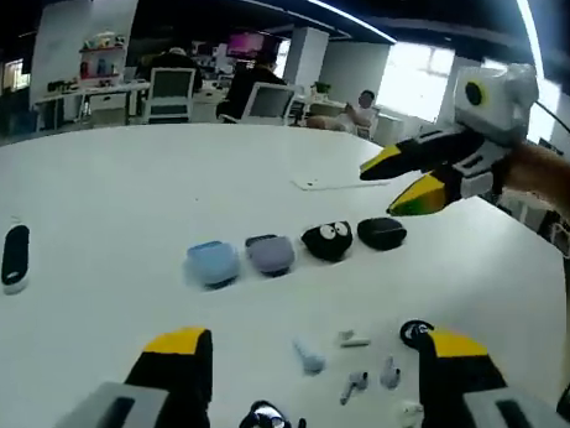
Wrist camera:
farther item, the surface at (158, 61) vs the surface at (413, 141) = The surface at (158, 61).
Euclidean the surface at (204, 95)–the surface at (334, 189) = 8.7 feet.
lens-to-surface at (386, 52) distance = 15.3 feet.
